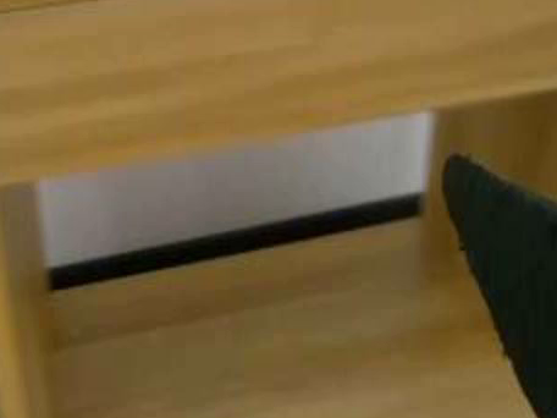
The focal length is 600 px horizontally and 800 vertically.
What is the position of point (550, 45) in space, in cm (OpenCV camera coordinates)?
(15.5, -7.2, 38.0)

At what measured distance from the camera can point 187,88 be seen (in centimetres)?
31.4

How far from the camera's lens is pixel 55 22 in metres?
0.279

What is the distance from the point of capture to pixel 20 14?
271 mm

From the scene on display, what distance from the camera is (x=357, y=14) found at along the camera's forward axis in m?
0.331

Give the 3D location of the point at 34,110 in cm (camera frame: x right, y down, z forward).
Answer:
(-12.7, -3.8, 28.9)

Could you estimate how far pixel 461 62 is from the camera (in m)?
0.364

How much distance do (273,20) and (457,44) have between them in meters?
0.111

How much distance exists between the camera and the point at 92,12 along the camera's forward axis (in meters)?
0.283

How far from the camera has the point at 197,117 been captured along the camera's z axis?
1.056 feet

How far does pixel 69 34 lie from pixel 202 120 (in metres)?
0.080

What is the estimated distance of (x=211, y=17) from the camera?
305 mm

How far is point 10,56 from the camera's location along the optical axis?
0.907ft

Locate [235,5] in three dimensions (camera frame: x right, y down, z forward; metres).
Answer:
(-0.023, -0.079, 0.306)
